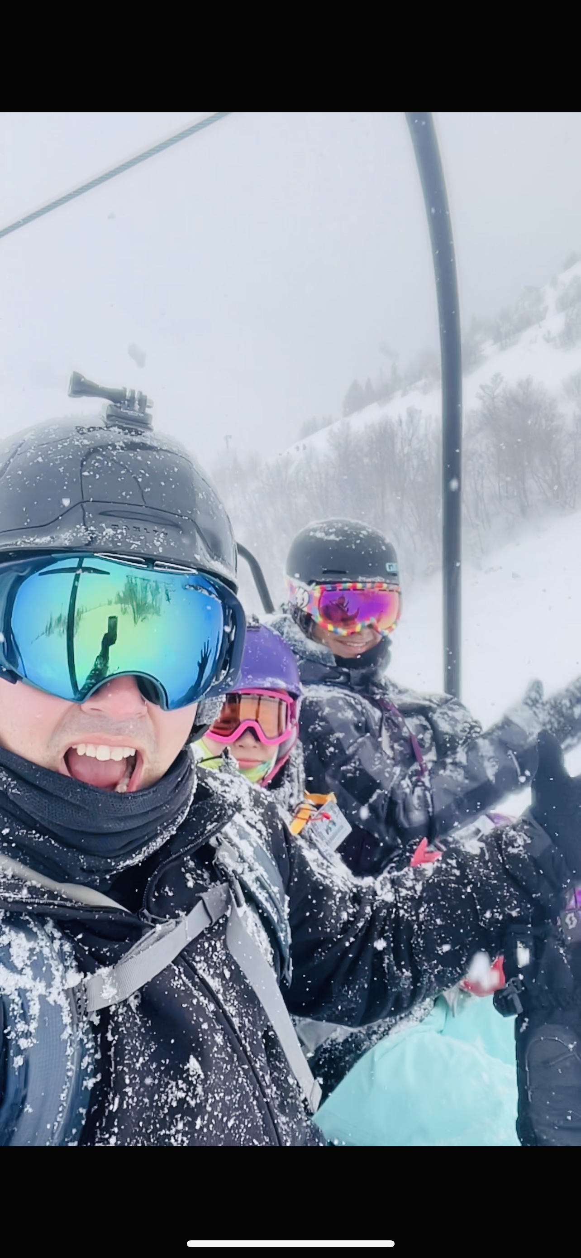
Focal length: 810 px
depth of the black ski helmet at pixel (341, 554)
Round it. Say it as you would aloud. Answer: one hundred sixty-two centimetres
